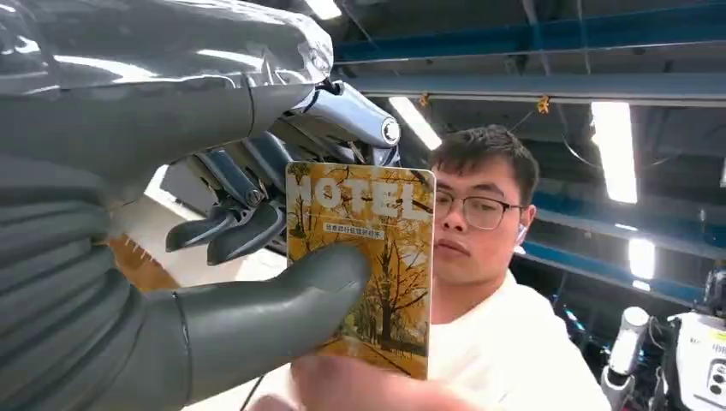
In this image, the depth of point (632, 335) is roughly 157 cm.
